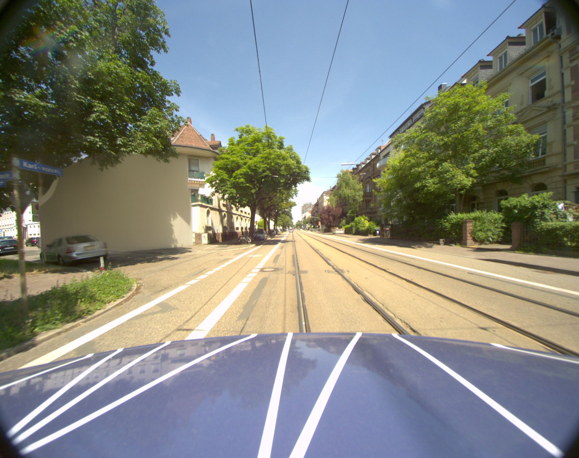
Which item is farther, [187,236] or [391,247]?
[187,236]

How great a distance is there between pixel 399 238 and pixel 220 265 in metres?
17.6

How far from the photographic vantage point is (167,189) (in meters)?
23.6

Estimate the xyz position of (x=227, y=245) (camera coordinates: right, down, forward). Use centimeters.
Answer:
(-624, 141, 2018)

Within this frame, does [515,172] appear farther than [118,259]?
Yes

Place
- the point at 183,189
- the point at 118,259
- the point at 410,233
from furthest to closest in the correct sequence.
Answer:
the point at 183,189
the point at 410,233
the point at 118,259

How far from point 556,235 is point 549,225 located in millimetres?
466

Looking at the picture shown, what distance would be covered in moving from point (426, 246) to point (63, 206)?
52.8 m

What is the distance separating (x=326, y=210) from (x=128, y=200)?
46.5m

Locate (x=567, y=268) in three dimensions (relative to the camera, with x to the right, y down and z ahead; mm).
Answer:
(8937, 1182, 6557)

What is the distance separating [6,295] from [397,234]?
84.0 ft

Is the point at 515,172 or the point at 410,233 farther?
the point at 410,233

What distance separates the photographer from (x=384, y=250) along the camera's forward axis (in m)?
12.5

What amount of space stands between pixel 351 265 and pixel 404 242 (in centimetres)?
1103

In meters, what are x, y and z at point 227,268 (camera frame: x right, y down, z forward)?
(-2.88, 1.69, 9.28)

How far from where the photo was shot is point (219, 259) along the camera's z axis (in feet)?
38.9

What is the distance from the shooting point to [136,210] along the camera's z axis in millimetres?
24740

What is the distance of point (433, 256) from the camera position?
1001 centimetres

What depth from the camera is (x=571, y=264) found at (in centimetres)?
687

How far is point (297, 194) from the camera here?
36.3 meters

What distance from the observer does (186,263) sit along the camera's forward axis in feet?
35.4

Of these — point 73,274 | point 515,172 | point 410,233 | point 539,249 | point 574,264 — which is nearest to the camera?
point 574,264

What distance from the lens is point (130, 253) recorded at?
17.2m
